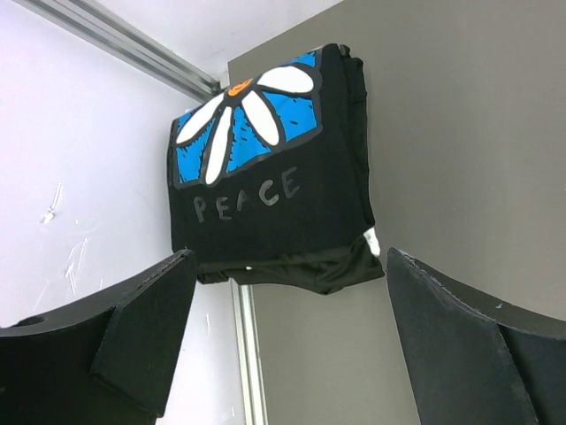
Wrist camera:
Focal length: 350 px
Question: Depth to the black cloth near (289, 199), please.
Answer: Roughly 13.2 inches.

